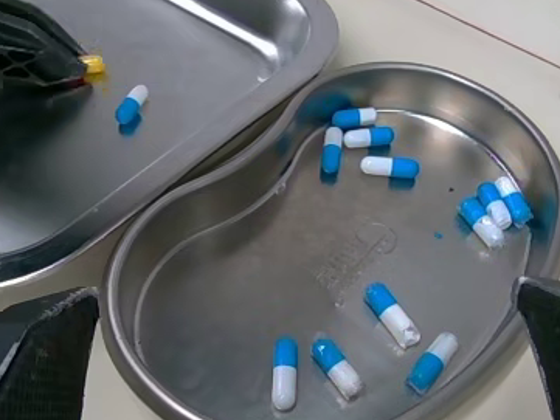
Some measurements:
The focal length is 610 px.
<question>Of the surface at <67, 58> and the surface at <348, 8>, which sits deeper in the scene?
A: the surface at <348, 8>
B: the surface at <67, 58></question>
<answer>A</answer>
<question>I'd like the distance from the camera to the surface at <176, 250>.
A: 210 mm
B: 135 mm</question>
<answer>A</answer>
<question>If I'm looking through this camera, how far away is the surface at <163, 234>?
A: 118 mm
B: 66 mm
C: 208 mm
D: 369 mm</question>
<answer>C</answer>
